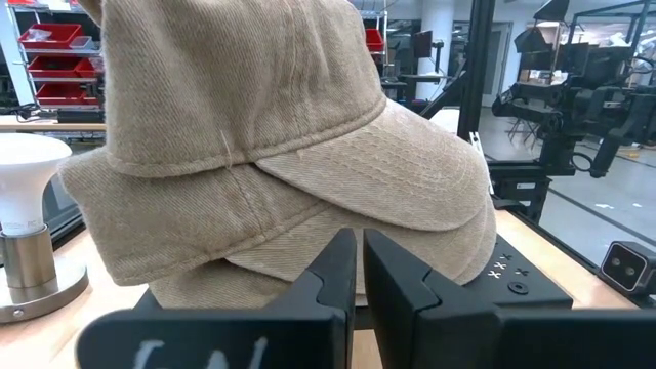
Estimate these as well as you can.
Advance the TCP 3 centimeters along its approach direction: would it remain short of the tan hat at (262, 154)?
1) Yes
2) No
2) No
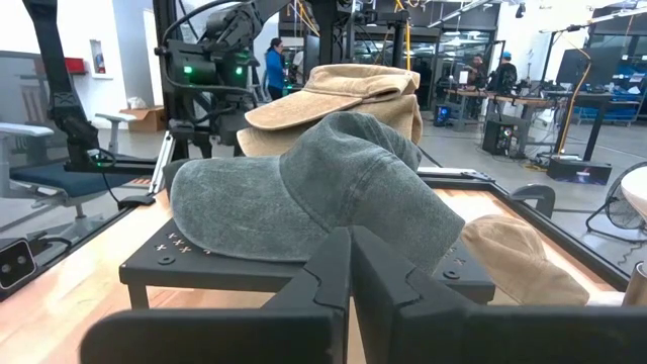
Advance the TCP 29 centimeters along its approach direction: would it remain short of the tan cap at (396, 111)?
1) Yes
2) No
2) No
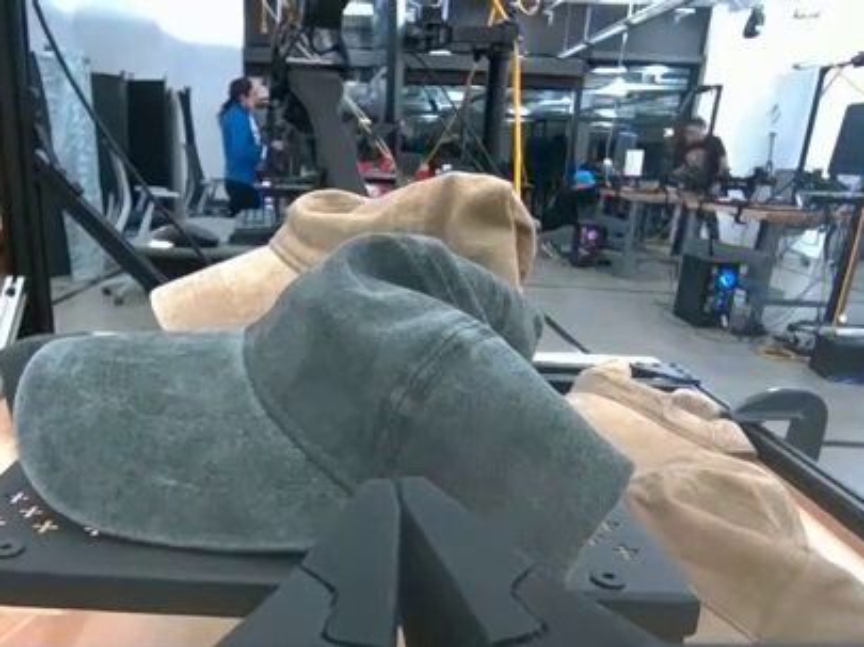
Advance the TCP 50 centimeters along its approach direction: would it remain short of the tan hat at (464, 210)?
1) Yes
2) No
2) No
